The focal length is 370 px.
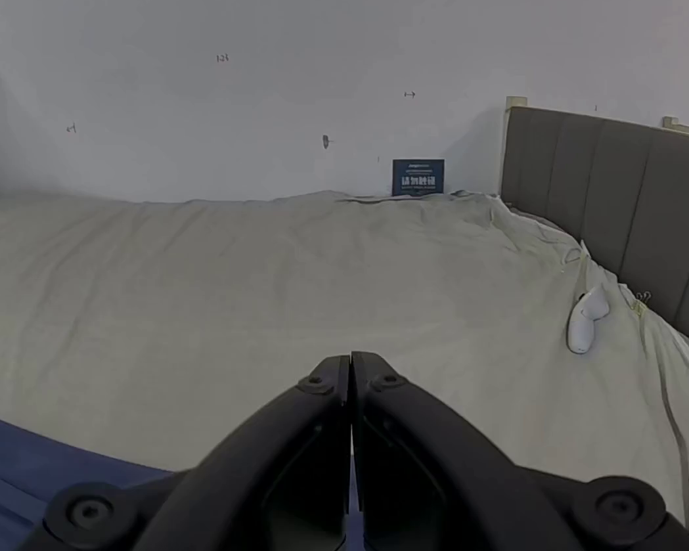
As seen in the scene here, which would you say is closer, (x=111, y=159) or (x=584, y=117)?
(x=584, y=117)

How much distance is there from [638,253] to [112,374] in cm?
81.7

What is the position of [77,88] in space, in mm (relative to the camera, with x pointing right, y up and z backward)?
(-995, 622, -1019)

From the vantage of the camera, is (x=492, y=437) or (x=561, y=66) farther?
(x=561, y=66)

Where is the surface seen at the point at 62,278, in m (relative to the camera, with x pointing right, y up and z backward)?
(-0.566, -0.036, -0.621)

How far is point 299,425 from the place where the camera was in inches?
3.06

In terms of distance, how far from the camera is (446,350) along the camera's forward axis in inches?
19.37

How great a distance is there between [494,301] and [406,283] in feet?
0.511

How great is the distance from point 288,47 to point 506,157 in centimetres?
77.0

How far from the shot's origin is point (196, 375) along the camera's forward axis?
45.6 centimetres

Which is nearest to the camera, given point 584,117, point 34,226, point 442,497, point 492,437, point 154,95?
point 442,497

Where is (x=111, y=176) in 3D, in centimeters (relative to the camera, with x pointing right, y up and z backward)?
(-86.6, 32.2, -117.6)

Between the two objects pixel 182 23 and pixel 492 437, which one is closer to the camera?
pixel 492 437

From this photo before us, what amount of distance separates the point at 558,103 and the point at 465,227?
2.304 ft

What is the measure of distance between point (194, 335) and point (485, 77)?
1132 mm

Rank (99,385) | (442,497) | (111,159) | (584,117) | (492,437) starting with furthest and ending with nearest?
(111,159) > (584,117) > (99,385) > (492,437) > (442,497)

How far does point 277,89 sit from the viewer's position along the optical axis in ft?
3.480

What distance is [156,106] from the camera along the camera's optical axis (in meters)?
1.069

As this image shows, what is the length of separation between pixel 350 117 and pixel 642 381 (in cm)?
104.7

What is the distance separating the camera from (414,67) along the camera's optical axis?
103.4cm

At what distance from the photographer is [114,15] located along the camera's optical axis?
90.8 cm

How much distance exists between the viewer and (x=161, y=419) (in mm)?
387

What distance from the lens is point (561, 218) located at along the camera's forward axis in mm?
753
